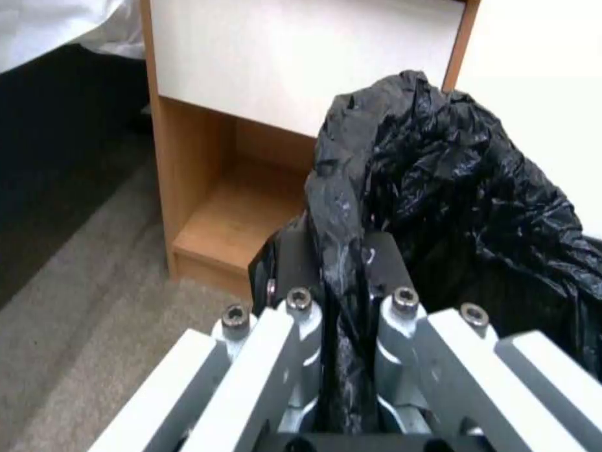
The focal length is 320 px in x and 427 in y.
<question>Camera-to-pixel (190, 270) range, in centimetres?</question>
<answer>I'd say 59.4 cm.</answer>
<question>Compute the depth of pixel (281, 137) in camera coordinates. Use centimetres.</question>
<answer>About 76.0 cm.</answer>
<question>Which of these is closer to the viewer: pixel (303, 229) or pixel (345, 391)?</question>
<answer>Pixel (345, 391) is closer.</answer>
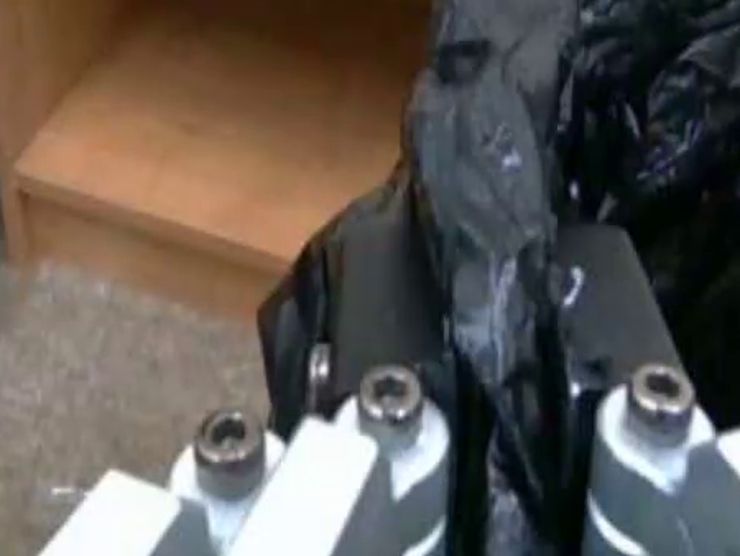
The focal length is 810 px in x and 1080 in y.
<question>Camera-to-pixel (237, 86) range, in centimetres?</question>
<answer>I'd say 61.8 cm.</answer>
<question>Compute the depth of pixel (469, 459) in camera coordinates. Use centimetres.</question>
<answer>About 9.8 cm.</answer>
